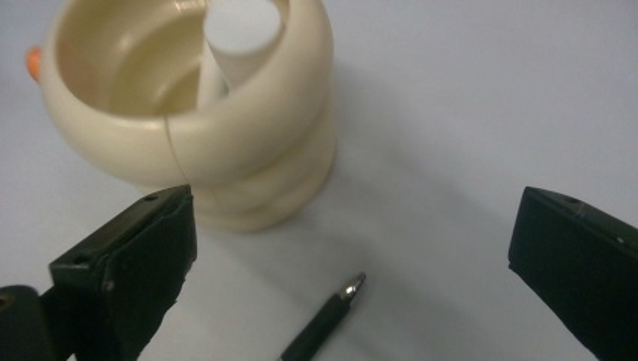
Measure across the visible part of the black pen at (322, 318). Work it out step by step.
True size ≈ 1.1 cm
Endpoints: (316, 313), (334, 328)
Size in the image = √((334 − 316)² + (328 − 313)²) = 23 px
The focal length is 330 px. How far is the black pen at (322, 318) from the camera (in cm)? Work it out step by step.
Distance from the camera = focal length × true size ÷ size in the image = 330 × 1.1 ÷ 23 = 15.8 cm
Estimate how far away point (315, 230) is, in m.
0.178
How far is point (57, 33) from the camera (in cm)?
10.8
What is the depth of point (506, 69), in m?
0.209
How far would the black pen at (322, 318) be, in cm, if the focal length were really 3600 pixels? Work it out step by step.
Distance from the camera = focal length × true size ÷ size in the image = 3600 × 1.1 ÷ 23 = 172.2 cm
